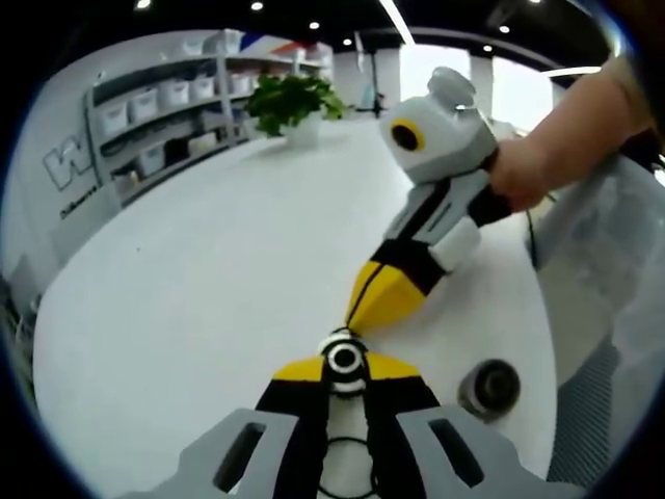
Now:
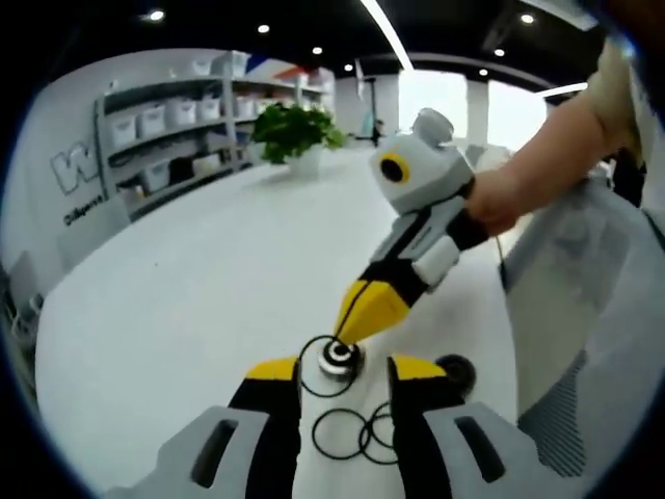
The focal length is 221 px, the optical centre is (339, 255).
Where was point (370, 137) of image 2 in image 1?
[371, 109]
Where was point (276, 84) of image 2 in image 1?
[273, 60]
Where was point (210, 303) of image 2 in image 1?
[188, 290]
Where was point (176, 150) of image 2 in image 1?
[170, 131]
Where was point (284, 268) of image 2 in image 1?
[275, 244]
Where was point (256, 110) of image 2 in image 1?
[251, 86]
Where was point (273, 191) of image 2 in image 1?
[268, 162]
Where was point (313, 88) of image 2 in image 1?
[311, 63]
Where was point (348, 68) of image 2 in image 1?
[347, 42]
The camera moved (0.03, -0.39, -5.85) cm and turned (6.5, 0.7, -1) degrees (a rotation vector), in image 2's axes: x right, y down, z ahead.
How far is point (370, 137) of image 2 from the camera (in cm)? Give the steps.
Same point in image 1: (371, 109)
Lens distortion: too large to triangulate
Estimated depth ≈ 191.5 cm
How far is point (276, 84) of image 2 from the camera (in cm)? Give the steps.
Same point in image 1: (273, 60)
Lens distortion: too large to triangulate
Estimated depth ≈ 233.1 cm
